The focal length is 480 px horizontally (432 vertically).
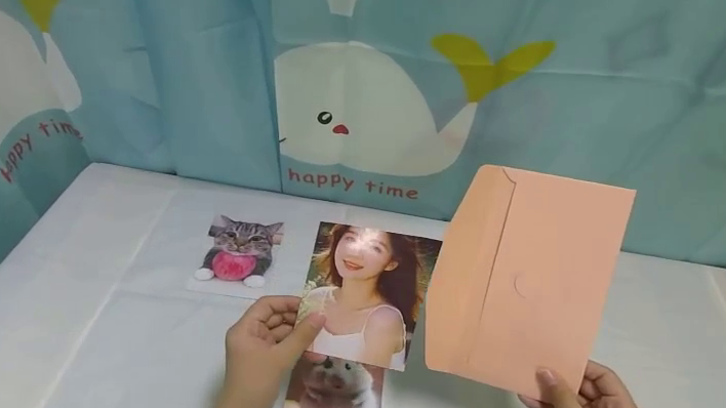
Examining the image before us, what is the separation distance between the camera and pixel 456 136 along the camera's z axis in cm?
57.7

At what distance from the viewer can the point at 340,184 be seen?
681mm

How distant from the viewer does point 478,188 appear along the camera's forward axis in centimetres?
44.0

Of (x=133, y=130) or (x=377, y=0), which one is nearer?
(x=377, y=0)

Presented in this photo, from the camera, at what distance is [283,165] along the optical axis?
2.153ft

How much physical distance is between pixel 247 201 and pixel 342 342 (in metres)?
0.355

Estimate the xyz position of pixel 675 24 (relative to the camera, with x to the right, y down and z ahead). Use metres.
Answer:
(0.275, -0.177, 0.444)

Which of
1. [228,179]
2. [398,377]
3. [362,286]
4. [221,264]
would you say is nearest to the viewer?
[362,286]

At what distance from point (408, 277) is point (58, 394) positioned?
0.387m

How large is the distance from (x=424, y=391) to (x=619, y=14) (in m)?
0.452

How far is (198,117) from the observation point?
0.598 meters

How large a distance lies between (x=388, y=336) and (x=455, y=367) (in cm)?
8.7

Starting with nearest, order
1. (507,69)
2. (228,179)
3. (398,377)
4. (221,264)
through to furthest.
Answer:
(507,69)
(398,377)
(221,264)
(228,179)

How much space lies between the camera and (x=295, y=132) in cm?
59.9

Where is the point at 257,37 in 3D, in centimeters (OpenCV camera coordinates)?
(-11.8, -20.7, 53.2)

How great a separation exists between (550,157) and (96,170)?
0.646 m

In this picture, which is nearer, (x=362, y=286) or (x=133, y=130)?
(x=362, y=286)

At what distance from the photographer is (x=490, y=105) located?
0.534 meters

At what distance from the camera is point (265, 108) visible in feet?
1.927

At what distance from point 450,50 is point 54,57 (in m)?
0.488

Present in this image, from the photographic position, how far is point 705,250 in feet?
2.268

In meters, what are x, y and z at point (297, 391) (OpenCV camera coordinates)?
(-0.070, 0.222, 0.518)
